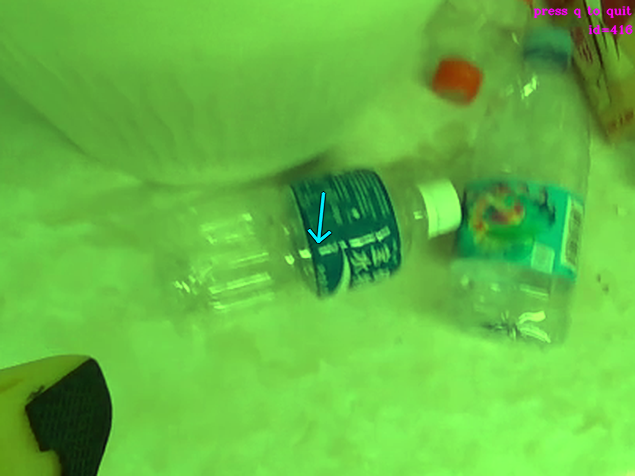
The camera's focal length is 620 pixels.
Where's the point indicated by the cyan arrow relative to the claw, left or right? left
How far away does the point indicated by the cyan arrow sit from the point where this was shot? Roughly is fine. approx. 12in
